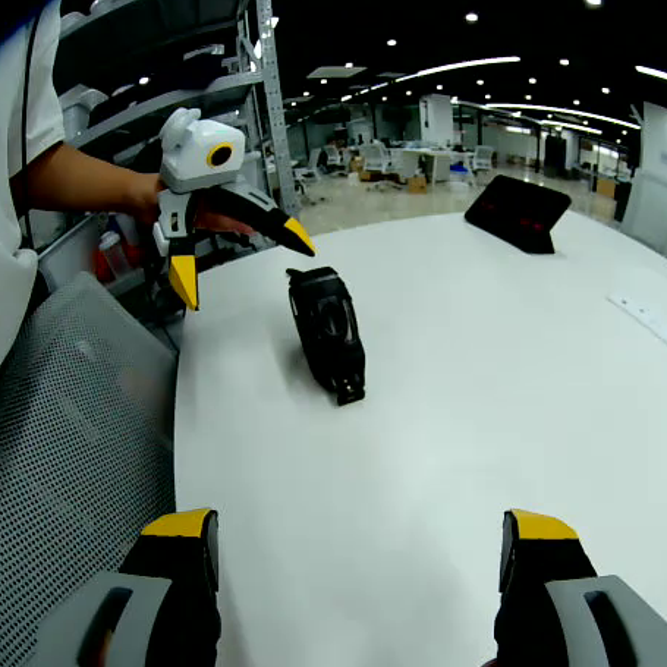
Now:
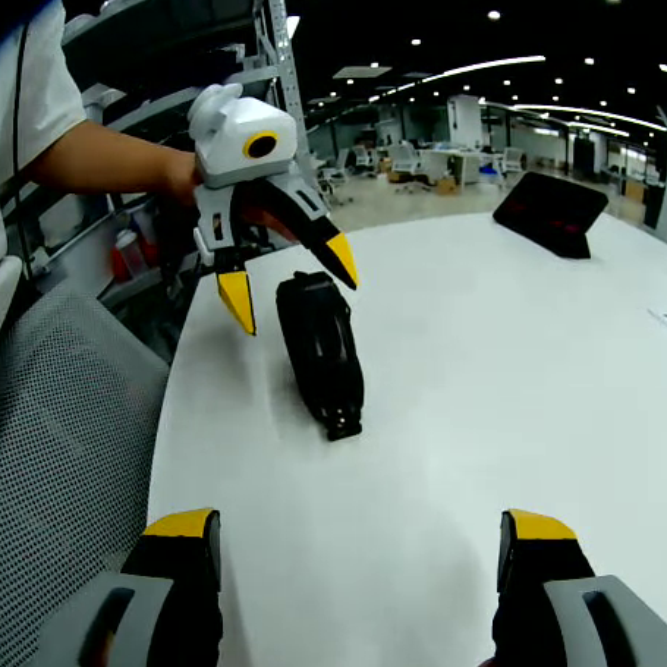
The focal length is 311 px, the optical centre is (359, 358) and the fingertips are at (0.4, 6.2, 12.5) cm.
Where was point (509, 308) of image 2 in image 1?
[482, 298]
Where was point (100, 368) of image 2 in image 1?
[113, 357]
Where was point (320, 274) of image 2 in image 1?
[324, 269]
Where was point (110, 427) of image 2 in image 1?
[129, 411]
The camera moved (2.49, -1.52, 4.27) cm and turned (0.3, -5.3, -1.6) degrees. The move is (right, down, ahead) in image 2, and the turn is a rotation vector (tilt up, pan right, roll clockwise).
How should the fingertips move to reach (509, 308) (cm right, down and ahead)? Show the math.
Same point in image 1: (482, 298)
Lens distortion: too large to triangulate
Depth ~ 29.2 cm
Right of the camera ~ 15.5 cm
Down from the camera ~ -5.2 cm
Offset = (right, down, depth) - fingertips = (15.5, -5.2, 29.2) - (0.4, 6.2, 12.5) = (15.1, -11.4, 16.7) cm
Between the fingers? no
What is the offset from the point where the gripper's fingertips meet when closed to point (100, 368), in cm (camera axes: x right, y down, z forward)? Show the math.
Same point in image 1: (113, 357)
Lens distortion: too large to triangulate
Depth ~ 21.5 cm
Right of the camera ~ -24.1 cm
Down from the camera ~ 0.9 cm
Offset = (right, down, depth) - fingertips = (-24.1, 0.9, 21.5) - (0.4, 6.2, 12.5) = (-24.5, -5.3, 9.0) cm
Between the fingers? no
